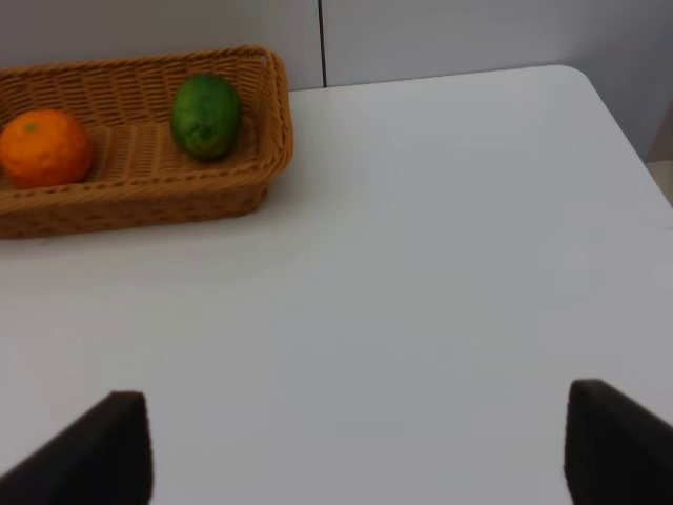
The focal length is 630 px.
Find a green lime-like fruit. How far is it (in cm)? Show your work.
Position in the image: (206, 102)
Opposite edges: (199, 159), (213, 75)
Span in pixels = sqrt((213 - 199)**2 + (159 - 75)**2) = 85 px
Real span ~ 6.7 cm
Distance = focal length * real span / span in pixels = 630 * 6.7 / 85 = 49.7 cm
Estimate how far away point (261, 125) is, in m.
0.543
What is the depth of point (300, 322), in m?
0.430
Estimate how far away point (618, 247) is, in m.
0.455
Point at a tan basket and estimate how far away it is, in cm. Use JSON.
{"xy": [141, 183], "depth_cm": 44.5}
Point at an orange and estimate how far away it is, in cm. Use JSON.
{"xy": [45, 146], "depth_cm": 47.9}
